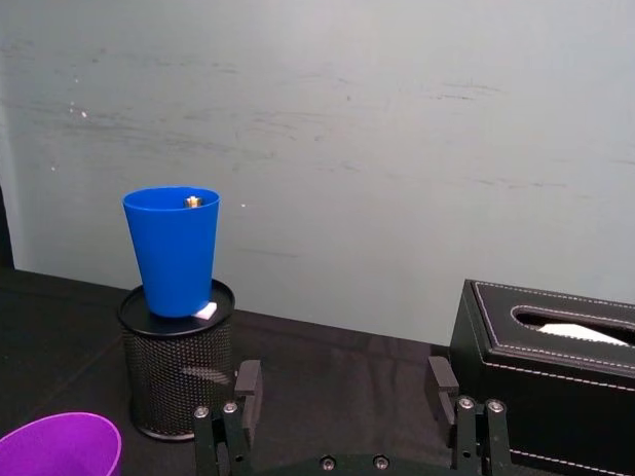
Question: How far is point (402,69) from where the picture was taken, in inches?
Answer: 25.5 in

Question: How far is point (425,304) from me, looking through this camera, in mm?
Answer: 773 mm

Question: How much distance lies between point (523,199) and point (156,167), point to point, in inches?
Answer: 26.3 in

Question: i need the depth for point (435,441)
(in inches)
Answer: 12.7 in

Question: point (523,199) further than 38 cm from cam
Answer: yes

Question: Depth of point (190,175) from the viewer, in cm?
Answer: 76.9 cm

